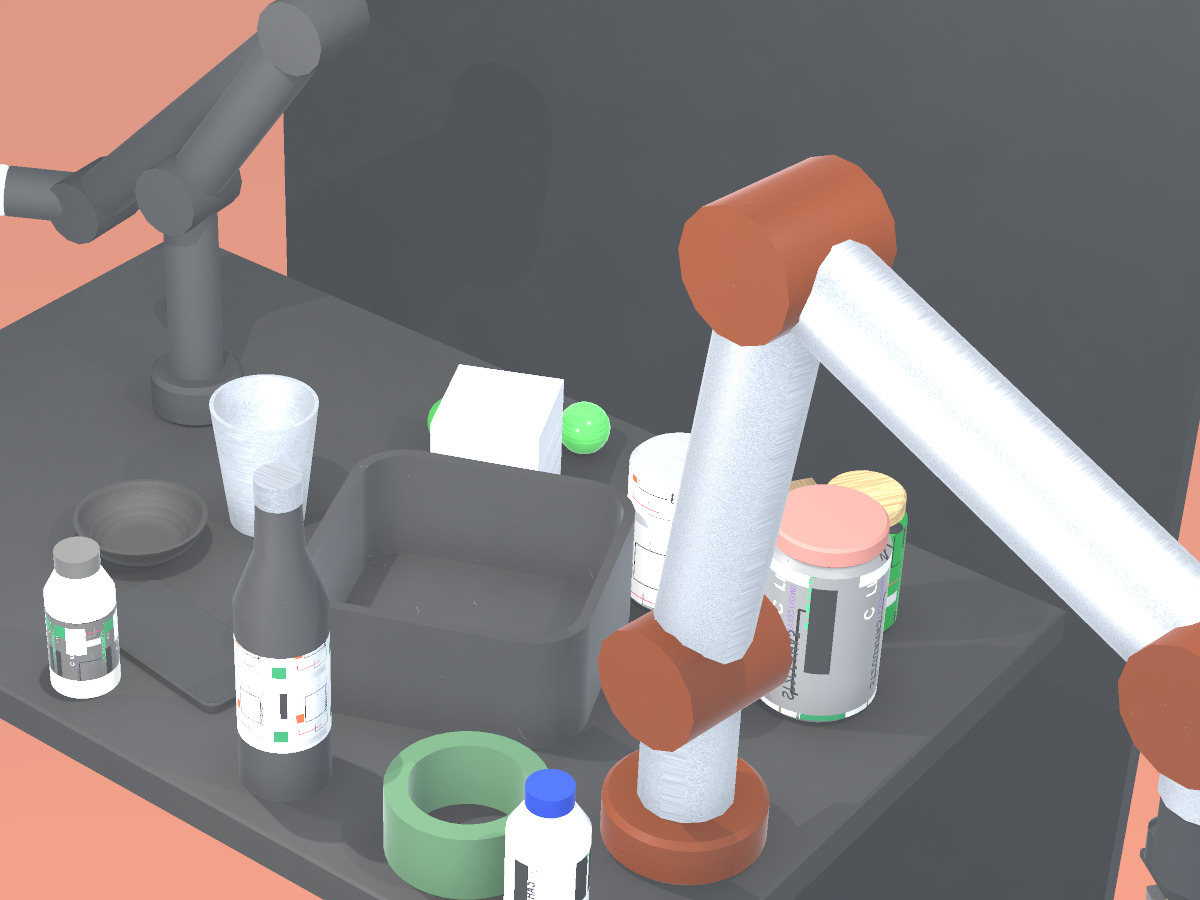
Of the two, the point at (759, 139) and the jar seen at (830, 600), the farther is the point at (759, 139).
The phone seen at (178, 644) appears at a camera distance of 1.98 metres.
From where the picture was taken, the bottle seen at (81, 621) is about 1.91 metres away.
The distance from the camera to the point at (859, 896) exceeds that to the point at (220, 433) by 0.48 metres.
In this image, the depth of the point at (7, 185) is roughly 2.35 metres.
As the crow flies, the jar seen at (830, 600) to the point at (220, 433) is 0.46 metres.
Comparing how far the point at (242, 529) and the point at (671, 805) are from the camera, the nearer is the point at (671, 805).
